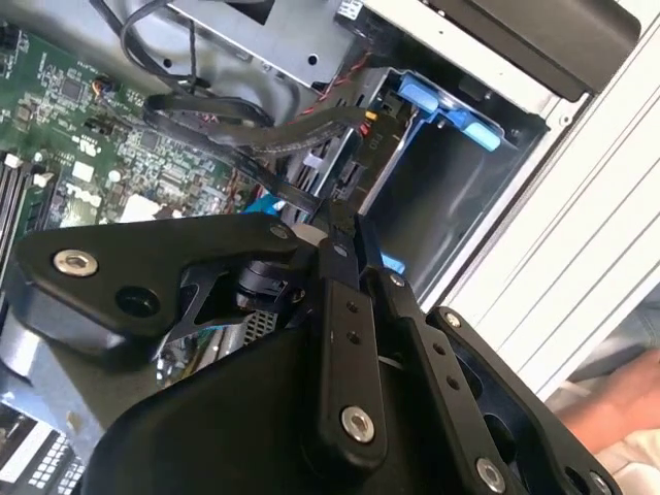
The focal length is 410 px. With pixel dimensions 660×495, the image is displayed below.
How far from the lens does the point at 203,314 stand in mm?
103

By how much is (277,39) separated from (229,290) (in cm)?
15.2

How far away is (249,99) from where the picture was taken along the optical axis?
0.30 metres

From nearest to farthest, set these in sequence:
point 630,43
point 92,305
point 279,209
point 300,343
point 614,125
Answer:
point 92,305 < point 300,343 < point 630,43 < point 279,209 < point 614,125

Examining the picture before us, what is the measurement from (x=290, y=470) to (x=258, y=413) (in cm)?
1.0

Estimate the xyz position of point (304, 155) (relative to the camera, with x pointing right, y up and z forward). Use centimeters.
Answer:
(-1.4, 5.2, 23.3)

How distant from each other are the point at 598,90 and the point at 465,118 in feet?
0.16

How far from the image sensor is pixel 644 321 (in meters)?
0.64

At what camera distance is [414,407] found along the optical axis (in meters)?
0.08

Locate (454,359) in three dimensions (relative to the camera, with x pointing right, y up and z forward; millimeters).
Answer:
(28, -25, 91)

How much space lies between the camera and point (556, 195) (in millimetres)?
357

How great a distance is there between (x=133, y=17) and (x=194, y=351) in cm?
21.7

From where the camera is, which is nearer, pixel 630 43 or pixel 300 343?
pixel 300 343

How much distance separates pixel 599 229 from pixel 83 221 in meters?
0.45

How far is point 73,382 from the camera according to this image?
0.06 m

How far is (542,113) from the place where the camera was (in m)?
0.16

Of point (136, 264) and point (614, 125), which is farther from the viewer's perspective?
point (614, 125)

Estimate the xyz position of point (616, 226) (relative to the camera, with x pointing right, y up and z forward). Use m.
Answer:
(0.264, 0.019, 0.371)

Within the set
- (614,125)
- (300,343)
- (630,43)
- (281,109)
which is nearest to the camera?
(300,343)

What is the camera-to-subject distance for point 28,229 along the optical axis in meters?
0.30

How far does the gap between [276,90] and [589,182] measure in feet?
0.91

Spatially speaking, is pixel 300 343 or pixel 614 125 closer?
pixel 300 343

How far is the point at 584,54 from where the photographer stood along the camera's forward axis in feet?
0.49
